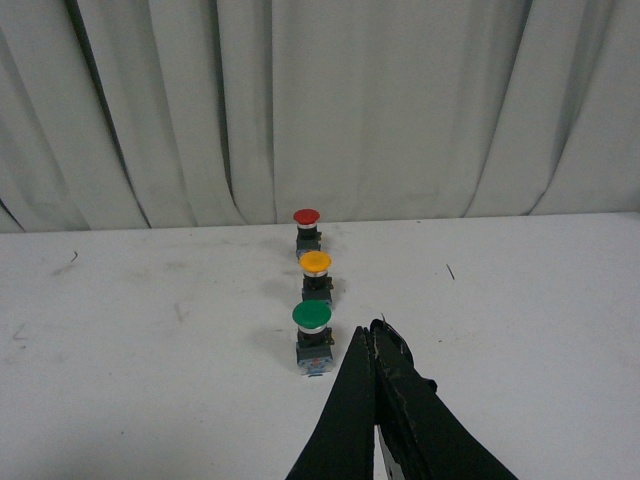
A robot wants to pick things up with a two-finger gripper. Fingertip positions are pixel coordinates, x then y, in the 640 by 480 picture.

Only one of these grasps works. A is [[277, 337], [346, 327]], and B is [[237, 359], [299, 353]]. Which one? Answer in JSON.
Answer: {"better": "A", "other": "finger_hits_object"}

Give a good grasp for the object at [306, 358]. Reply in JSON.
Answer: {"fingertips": [[283, 337], [342, 333]]}

